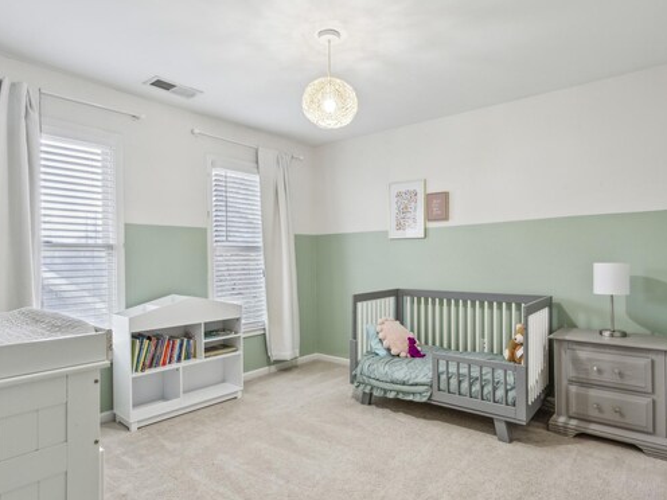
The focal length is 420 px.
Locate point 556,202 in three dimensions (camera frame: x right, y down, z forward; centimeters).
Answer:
(177, -38, 323)

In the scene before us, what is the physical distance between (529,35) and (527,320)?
5.64ft

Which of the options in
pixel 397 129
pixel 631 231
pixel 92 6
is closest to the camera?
pixel 92 6

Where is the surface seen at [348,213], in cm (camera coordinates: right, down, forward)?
(18, -41, 462)

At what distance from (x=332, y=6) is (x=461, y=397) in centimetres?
251

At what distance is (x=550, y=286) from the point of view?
10.6 ft

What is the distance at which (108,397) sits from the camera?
3162mm

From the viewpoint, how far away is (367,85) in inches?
124

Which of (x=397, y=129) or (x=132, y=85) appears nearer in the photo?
(x=132, y=85)

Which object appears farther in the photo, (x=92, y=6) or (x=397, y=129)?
(x=397, y=129)

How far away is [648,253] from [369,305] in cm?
215

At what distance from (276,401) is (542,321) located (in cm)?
219

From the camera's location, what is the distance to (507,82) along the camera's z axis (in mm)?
3098

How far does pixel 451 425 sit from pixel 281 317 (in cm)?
207

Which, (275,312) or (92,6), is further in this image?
(275,312)

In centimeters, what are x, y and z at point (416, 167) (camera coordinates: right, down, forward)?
(82, -81, 406)

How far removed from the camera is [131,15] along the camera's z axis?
2.32 metres

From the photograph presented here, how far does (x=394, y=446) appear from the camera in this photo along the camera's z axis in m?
2.58

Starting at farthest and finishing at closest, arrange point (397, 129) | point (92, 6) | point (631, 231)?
point (397, 129), point (631, 231), point (92, 6)

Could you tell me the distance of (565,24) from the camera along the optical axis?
2322mm

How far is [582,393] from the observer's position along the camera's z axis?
2.62 m

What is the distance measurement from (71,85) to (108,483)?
2651mm

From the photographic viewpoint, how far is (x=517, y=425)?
2807mm
